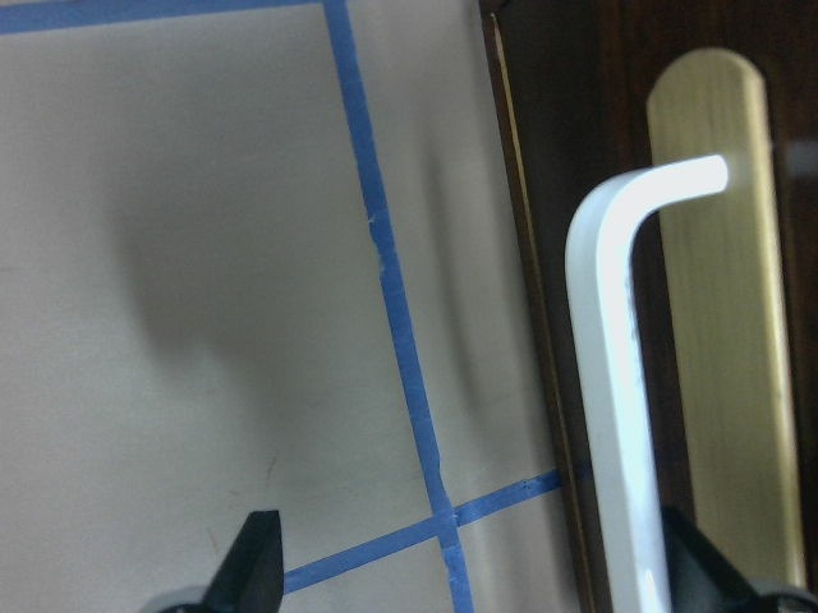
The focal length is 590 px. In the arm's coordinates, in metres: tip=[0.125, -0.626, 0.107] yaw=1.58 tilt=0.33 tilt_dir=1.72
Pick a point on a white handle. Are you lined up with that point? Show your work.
White handle: at (609, 217)
Spot straight below the gripper: (363, 423)
Offset right in the image ≈ 0.028 m
Offset up in the image ≈ 0.080 m
Image right, in the arm's axes = (cos(yaw), sin(yaw)) = (cos(1.58), sin(1.58)) = (-0.009, 1.000)
Image up, in the arm's axes = (-sin(yaw), cos(yaw)) = (-1.000, -0.009)
Move = offset right × image right + offset up × image up = 0.028 × (-0.009, 1.000) + 0.080 × (-1.000, -0.009) = (-0.080, 0.027) m
Target = tip + move = (0.125, -0.626) + (-0.080, 0.027) = (0.045, -0.599) m
Distance to move = √((-0.080)² + 0.027²) = 0.084 m
Lined up (within 0.02 m)? 0.084 ≥ 0.02, so no
